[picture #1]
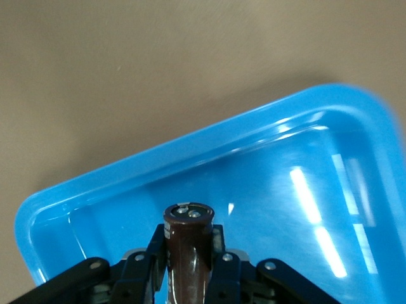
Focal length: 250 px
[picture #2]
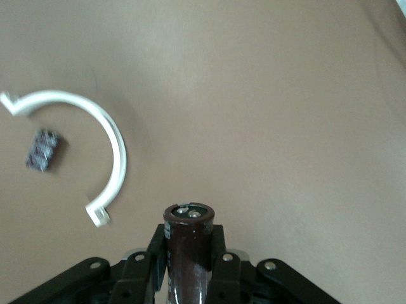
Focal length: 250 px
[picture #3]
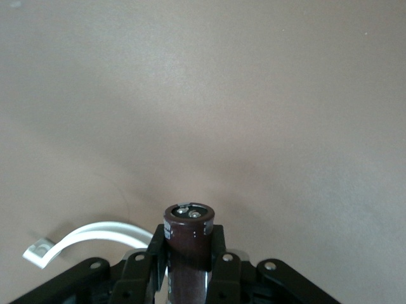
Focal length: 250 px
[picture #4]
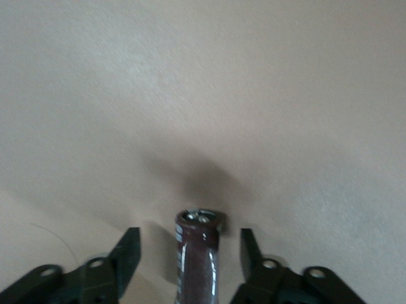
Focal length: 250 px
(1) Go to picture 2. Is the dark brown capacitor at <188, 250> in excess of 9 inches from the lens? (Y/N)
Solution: N
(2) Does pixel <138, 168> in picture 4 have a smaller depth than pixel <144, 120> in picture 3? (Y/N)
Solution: Y
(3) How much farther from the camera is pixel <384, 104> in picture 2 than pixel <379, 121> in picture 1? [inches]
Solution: 7.1
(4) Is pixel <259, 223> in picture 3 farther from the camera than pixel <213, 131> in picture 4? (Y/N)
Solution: Y
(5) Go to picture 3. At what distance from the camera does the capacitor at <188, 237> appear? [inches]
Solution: 5.3
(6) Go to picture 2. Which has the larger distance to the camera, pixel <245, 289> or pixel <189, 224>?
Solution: pixel <189, 224>
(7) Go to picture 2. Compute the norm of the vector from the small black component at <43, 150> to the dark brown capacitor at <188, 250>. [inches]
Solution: 10.4
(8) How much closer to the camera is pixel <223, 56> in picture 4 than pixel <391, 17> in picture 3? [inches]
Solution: 2.0
